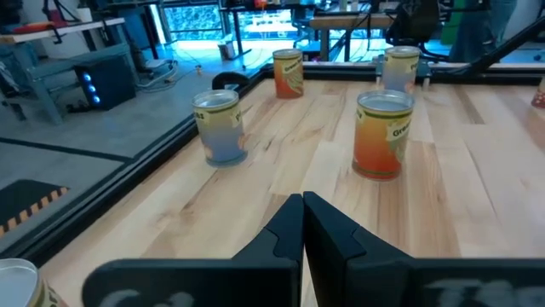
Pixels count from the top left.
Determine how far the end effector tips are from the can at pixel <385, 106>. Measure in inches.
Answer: 10.0 inches
